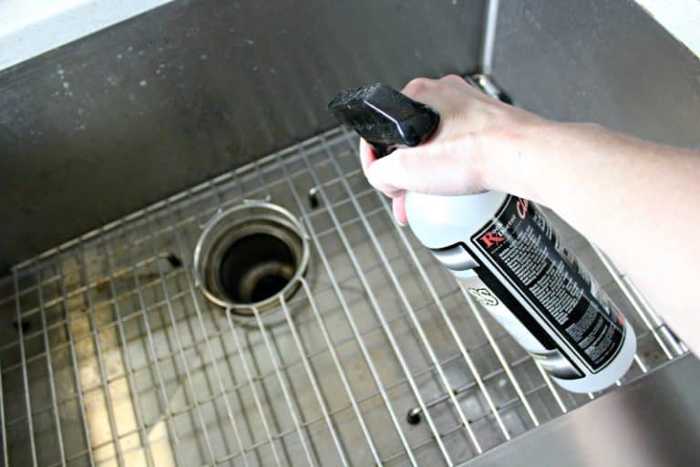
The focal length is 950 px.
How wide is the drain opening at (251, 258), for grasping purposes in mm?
Around 116 millimetres.
